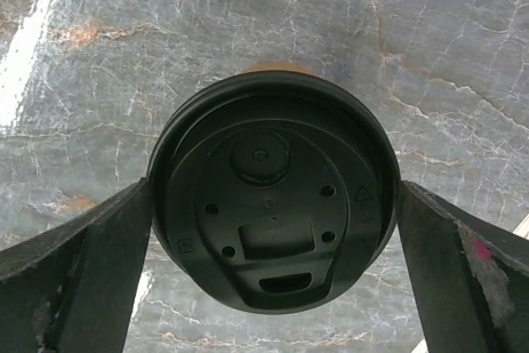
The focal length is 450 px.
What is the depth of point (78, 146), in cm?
24.8
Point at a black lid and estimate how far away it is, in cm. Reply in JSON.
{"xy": [274, 175], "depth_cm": 14.3}
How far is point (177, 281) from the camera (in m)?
0.280
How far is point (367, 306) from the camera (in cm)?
28.7
